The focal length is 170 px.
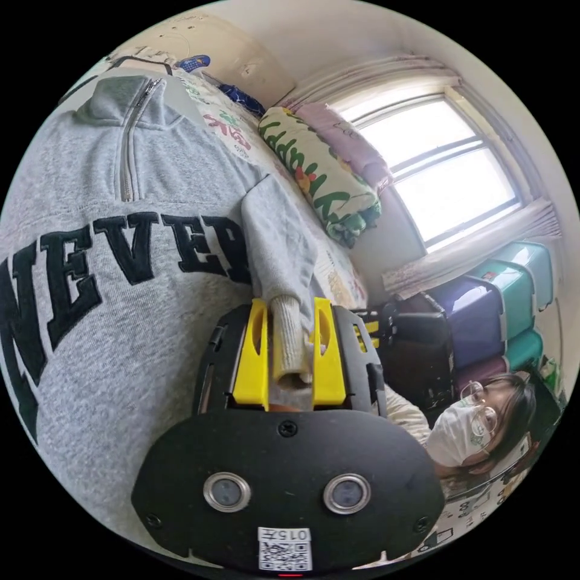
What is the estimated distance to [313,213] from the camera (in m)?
0.711

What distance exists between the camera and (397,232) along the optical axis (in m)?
1.017

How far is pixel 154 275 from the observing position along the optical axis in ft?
0.337

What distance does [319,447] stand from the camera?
0.040 meters

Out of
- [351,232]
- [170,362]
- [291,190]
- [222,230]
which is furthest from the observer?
[351,232]

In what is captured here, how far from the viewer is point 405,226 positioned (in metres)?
0.986

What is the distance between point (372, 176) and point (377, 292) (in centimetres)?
77.7

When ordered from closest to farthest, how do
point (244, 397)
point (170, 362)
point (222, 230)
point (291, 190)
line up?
point (244, 397), point (170, 362), point (222, 230), point (291, 190)

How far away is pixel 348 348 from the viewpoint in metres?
0.081

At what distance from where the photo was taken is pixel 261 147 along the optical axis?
56.3cm

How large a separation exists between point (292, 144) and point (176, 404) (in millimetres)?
985

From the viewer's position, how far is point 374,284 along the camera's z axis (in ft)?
3.772

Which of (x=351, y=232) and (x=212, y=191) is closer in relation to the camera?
(x=212, y=191)

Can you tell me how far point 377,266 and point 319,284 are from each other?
909mm

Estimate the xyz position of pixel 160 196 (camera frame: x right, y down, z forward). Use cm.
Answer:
(-13.7, -10.3, 12.4)

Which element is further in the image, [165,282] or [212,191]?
[212,191]

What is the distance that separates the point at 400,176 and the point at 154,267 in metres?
1.700

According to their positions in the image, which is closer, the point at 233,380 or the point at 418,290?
the point at 233,380

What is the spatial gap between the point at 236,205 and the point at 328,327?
230 millimetres

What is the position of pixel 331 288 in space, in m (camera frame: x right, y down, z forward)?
(0.108, -0.023, 0.477)

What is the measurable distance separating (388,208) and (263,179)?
3.429ft

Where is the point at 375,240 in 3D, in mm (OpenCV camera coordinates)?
(583, -398, 1098)

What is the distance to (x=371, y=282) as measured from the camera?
115.6 centimetres
